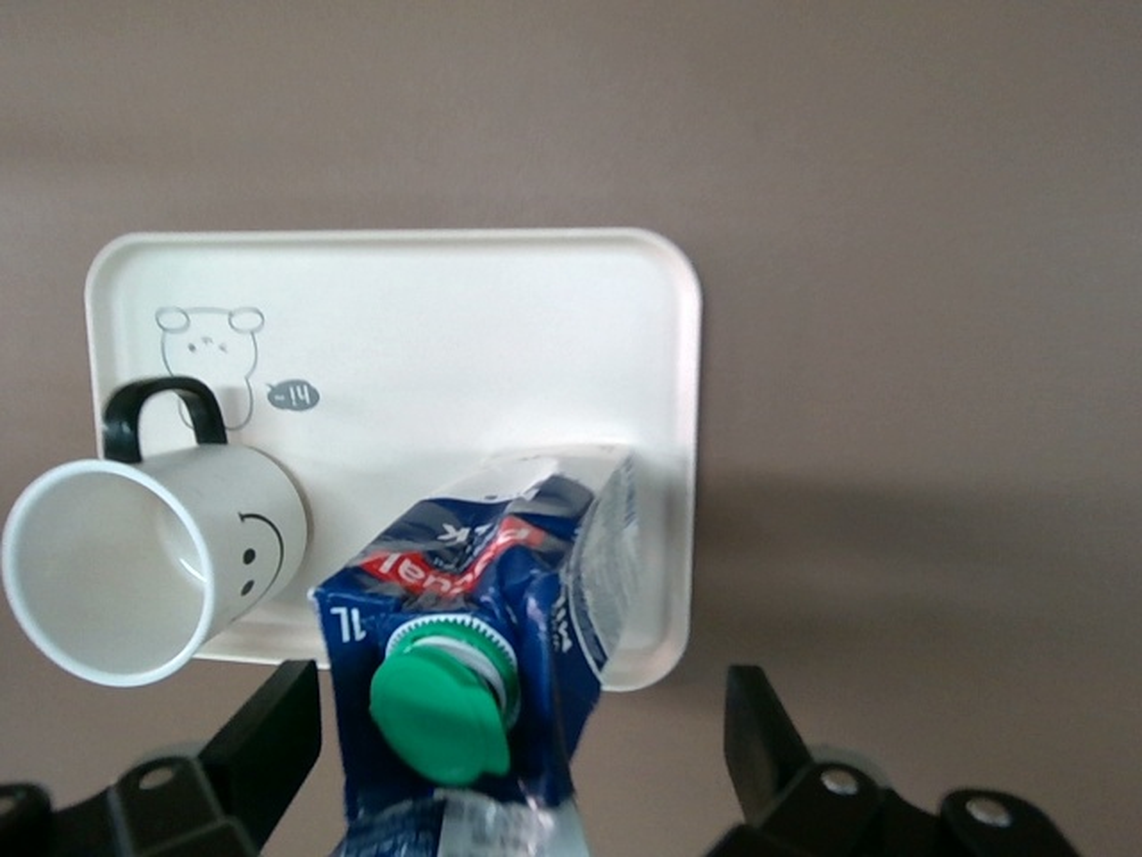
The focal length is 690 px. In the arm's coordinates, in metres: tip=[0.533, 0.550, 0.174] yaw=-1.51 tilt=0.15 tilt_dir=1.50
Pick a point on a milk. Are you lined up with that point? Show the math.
Milk: pixel (484, 609)
Spot straight below the gripper: (530, 682)
Gap right in the image ≈ -0.007 m
Gap up in the image ≈ 0.022 m
Image right, in the arm's axes = (cos(yaw), sin(yaw)) = (cos(-1.51), sin(-1.51)) = (0.061, -0.998)
Image up, in the arm's axes = (-sin(yaw), cos(yaw)) = (0.998, 0.061)
Move = gap right * image right + gap up * image up = -0.007 * (0.061, -0.998) + 0.022 * (0.998, 0.061) = (0.022, 0.008) m
Goal = tip + move = (0.533, 0.550) + (0.022, 0.008) = (0.555, 0.558) m
Distance to move = sqrt(0.022^2 + 0.008^2) = 0.023 m
Lined up (within 0.02 m)? 0.023 >= 0.02, so no
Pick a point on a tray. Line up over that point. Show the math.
Tray: pixel (448, 304)
Spot straight below the gripper: (530, 682)
Gap right in the image ≈ -0.074 m
Gap up in the image ≈ 0.104 m
Image right, in the arm's axes = (cos(yaw), sin(yaw)) = (cos(-1.51), sin(-1.51)) = (0.061, -0.998)
Image up, in the arm's axes = (-sin(yaw), cos(yaw)) = (0.998, 0.061)
Move = gap right * image right + gap up * image up = -0.074 * (0.061, -0.998) + 0.104 * (0.998, 0.061) = (0.099, 0.080) m
Goal = tip + move = (0.533, 0.550) + (0.099, 0.080) = (0.632, 0.630) m
Distance to move = sqrt(0.099^2 + 0.080^2) = 0.127 m
Lined up to begin with (within 0.02 m)? 0.127 >= 0.02, so no
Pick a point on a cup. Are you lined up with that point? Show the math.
Cup: pixel (163, 556)
Spot straight below the gripper: (530, 682)
Gap right in the image ≈ -0.224 m
Gap up in the image ≈ -0.020 m (measured in the arm's xy plane; from this camera angle, the point appears above the landing spot)
Image right, in the arm's axes = (cos(yaw), sin(yaw)) = (cos(-1.51), sin(-1.51)) = (0.061, -0.998)
Image up, in the arm's axes = (-sin(yaw), cos(yaw)) = (0.998, 0.061)
Move = gap right * image right + gap up * image up = -0.224 * (0.061, -0.998) + (-0.020) * (0.998, 0.061) = (-0.034, 0.222) m
Goal = tip + move = (0.533, 0.550) + (-0.034, 0.222) = (0.499, 0.772) m
Distance to move = sqrt((-0.034)^2 + 0.222^2) = 0.225 m
Lined up (within 0.02 m)? 0.225 >= 0.02, so no
